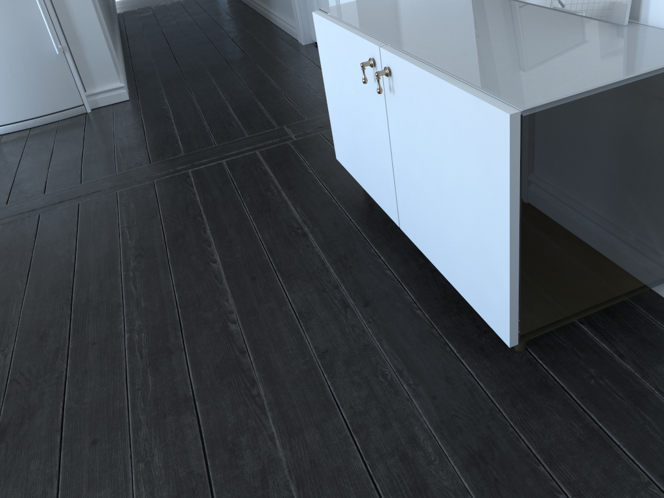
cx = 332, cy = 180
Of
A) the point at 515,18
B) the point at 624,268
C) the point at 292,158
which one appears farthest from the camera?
the point at 624,268

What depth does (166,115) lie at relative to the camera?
3.51 metres

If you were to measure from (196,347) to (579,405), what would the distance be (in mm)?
1054

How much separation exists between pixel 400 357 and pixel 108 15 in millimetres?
4661

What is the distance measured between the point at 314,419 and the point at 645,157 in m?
8.73

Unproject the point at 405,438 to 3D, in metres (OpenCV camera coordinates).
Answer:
(0.17, 0.60, 1.34)

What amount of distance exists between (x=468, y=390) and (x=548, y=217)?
8020mm

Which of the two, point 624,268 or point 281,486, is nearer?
point 281,486

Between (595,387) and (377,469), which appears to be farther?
(595,387)

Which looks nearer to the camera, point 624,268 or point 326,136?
point 326,136

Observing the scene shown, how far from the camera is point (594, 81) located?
783 centimetres

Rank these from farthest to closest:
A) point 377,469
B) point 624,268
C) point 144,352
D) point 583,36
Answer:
point 624,268 > point 583,36 > point 144,352 > point 377,469

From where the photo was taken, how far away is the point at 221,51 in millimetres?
4642

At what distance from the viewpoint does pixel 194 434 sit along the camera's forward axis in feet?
4.72

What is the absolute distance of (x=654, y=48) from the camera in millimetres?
7220

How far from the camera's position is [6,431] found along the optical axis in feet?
5.05

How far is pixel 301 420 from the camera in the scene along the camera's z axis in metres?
1.43

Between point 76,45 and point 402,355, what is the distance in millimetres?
3100

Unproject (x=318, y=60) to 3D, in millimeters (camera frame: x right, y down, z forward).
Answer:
(-94, -849, 4028)

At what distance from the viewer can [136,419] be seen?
1508 mm

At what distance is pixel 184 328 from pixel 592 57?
23.4ft

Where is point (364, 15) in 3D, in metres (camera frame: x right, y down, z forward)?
(0.29, -1.47, 5.10)

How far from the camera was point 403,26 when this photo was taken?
19.2 feet
